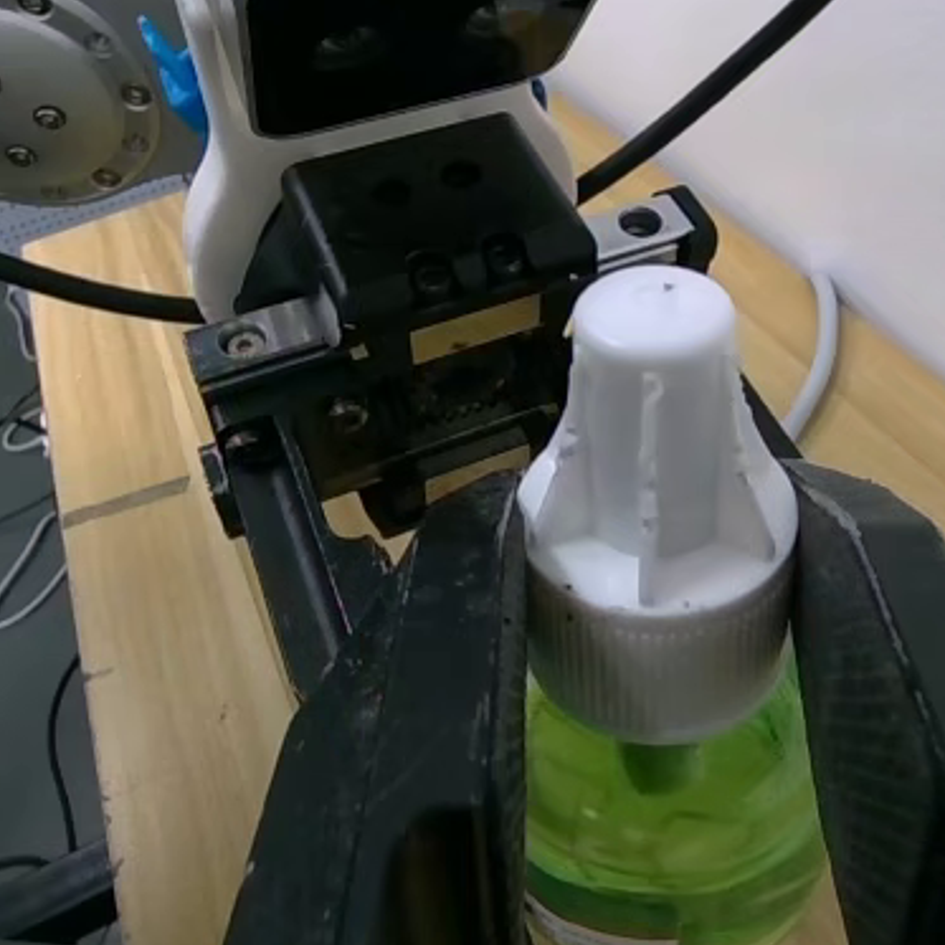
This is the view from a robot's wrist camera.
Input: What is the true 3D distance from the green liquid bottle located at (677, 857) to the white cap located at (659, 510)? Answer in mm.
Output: Around 43 mm, point to point.
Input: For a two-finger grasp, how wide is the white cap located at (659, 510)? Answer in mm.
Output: Around 24 mm across.
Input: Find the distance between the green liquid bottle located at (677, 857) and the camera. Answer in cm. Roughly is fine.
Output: The green liquid bottle located at (677, 857) sits about 10 cm away.
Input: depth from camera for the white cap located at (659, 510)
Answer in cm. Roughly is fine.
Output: The white cap located at (659, 510) sits about 8 cm away.
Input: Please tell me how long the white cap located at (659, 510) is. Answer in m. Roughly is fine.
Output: Approximately 0.04 m.
